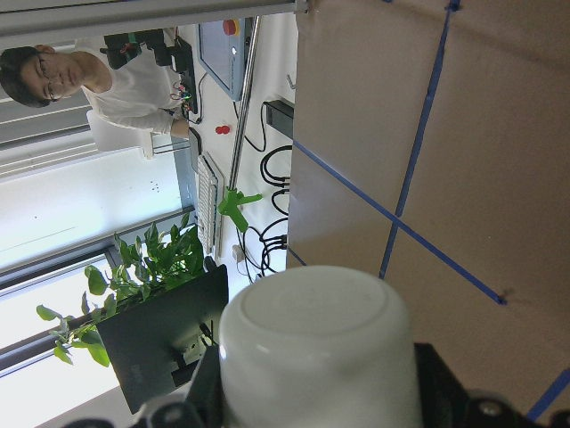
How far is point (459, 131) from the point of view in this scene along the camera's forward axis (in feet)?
1.37

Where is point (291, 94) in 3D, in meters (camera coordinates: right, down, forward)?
(0.009, -0.221, 0.771)

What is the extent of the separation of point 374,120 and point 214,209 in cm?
88.6

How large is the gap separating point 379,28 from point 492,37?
13.6cm

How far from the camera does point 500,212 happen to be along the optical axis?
0.41m

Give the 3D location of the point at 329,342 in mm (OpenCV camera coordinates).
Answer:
(11, 34, 109)

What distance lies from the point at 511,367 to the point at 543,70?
1.039 ft

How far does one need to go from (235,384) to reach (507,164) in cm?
35.9

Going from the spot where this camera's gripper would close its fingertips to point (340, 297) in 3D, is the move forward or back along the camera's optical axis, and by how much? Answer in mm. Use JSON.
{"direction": "back", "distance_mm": 32}

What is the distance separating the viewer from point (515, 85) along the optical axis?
355 mm

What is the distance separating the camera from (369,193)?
567 millimetres

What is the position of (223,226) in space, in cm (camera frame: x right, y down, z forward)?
(-21.3, 4.3, 138.2)

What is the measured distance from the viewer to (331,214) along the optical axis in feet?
2.17

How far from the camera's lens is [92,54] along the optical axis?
1373 mm

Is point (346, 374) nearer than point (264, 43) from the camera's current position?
Yes

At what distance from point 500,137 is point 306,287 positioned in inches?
12.78

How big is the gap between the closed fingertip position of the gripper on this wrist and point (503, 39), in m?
0.33

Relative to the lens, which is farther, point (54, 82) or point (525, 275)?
point (54, 82)

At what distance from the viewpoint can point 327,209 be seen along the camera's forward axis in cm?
66.8

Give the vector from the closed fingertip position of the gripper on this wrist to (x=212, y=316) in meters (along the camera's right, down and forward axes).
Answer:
(-0.212, 0.219, 0.953)

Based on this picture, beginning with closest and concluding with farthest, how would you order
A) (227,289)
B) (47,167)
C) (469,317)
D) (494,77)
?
(494,77), (469,317), (227,289), (47,167)

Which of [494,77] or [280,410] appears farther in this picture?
[494,77]

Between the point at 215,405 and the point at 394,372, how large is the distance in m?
0.06

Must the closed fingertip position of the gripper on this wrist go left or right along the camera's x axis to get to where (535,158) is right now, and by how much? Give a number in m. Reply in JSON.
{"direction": "right", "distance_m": 0.206}

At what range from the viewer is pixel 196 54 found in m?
1.09

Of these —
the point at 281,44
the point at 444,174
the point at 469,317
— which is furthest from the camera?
the point at 281,44

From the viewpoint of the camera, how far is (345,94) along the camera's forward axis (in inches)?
21.31
